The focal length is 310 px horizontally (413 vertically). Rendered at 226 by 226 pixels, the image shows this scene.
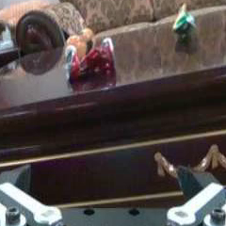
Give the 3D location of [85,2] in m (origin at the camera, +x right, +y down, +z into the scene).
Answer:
(-0.213, -0.630, 2.260)

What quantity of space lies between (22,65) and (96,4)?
124.6cm

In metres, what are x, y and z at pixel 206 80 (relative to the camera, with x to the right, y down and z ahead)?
(0.165, -0.045, 0.558)

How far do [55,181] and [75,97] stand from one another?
6.51 inches

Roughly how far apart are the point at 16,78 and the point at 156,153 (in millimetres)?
477

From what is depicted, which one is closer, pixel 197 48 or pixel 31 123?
pixel 31 123

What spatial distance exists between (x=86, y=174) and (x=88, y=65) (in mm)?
185

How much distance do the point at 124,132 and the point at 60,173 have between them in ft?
0.523

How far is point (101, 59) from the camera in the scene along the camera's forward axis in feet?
2.334

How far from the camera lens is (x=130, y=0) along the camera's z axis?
7.261 feet

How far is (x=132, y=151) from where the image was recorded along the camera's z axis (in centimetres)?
63.6

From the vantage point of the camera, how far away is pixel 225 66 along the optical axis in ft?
1.818

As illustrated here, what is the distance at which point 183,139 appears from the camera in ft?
2.029

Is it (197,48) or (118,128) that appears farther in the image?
(197,48)

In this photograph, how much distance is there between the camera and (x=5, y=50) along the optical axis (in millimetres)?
1950

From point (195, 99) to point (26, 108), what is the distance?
33.1 cm

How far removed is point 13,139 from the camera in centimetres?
65.9

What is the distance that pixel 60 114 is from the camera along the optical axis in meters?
0.605

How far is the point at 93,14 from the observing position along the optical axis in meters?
2.252

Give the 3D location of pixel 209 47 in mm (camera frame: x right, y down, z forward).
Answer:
(212, -110, 688)
